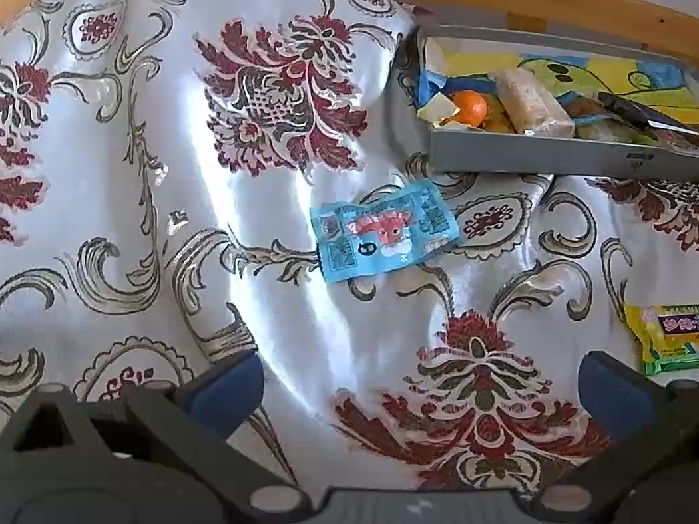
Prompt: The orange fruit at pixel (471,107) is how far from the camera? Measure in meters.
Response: 0.375 m

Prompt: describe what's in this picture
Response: A gripper is over a shiny silver cloth with red floral patterns, with a light blue packet in the middle, a yellow and green packet at the right, and a grey tray of assorted items at the top right.

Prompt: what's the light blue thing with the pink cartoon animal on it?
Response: It's a small sealed packet, probably a snack.

